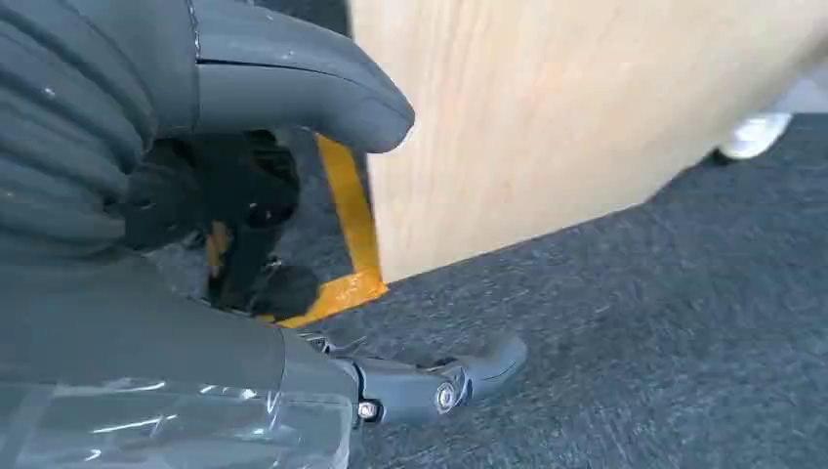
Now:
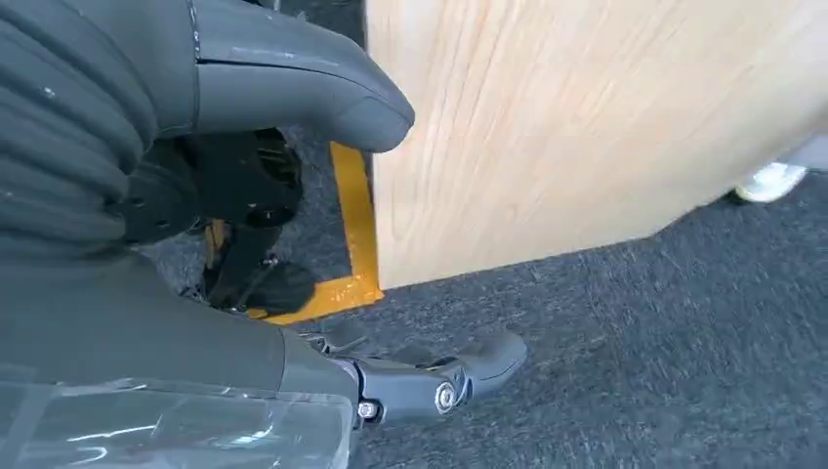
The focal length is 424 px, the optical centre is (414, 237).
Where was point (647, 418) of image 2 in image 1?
[659, 380]
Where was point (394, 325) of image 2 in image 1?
[401, 317]
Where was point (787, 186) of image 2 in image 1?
[770, 140]
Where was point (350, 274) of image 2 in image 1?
[352, 272]
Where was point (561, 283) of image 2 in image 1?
[561, 258]
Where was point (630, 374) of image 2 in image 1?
[637, 340]
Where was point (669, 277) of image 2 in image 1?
[665, 241]
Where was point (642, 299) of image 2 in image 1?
[642, 265]
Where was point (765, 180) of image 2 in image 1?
[748, 136]
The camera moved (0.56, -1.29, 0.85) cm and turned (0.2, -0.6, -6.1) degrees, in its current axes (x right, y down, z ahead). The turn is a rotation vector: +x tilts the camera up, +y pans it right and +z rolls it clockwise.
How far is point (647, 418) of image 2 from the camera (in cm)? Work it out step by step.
Same point in image 1: (659, 380)
Lens distortion: small
Corrected for the turn = (659, 380) rotated by (-0.2, 0.6, 6.1) degrees = (648, 408)
Disparity in y = 408 - 418 = -10 px
Pixels from centre = 408 - 237 = 171 px
Depth = (focal length · move down - pixels from centre · move ahead) / disparity = (424 · (-1.29) - 171 · 0.85) / (-10) = (-546.96 - 145.35) / (-10) = -692.31 / (-10) = 69.2 cm
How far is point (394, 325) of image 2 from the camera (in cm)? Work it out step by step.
Same point in image 1: (401, 317)
Lens distortion: small
Corrected for the turn = (401, 317) rotated by (-0.2, 0.6, 6.1) degrees = (397, 317)
Disparity in y = 317 - 325 = -8 px, too small to triangulate
Depth by eye ≈ 73.8 cm
